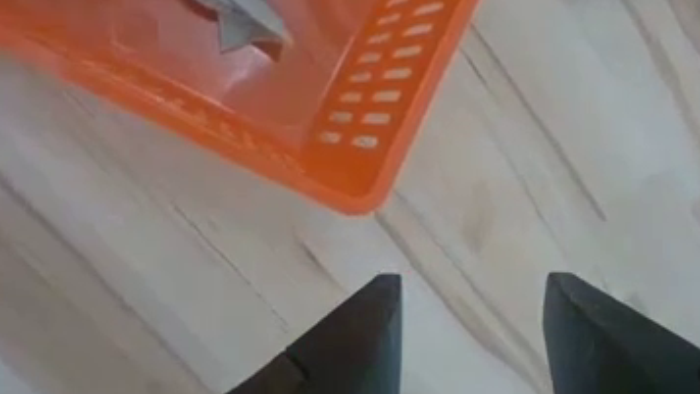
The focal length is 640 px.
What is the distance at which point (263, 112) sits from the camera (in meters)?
0.207

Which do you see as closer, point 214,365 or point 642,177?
point 214,365

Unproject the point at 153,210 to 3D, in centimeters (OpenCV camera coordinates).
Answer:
(-6.0, 0.4, 20.4)

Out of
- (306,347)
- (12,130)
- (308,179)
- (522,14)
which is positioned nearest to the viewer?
(306,347)

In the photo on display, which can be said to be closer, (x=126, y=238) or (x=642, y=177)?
(x=126, y=238)

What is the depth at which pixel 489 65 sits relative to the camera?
0.230 metres

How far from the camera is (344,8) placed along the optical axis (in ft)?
0.696

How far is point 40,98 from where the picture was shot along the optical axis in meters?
0.195

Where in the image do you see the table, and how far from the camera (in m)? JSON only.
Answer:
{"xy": [608, 126], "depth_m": 0.244}

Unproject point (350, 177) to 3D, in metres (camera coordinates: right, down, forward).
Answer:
(0.000, -0.005, 0.171)

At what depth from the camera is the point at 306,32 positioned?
0.210 meters

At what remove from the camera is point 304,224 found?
21.6 cm

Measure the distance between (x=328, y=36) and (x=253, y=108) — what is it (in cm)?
3.4

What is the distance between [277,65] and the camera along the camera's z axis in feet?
0.681

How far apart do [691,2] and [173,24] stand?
20.4cm

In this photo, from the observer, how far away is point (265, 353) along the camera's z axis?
215 mm

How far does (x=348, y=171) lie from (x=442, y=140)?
6.3cm

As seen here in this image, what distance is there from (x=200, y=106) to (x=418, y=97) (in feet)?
0.232
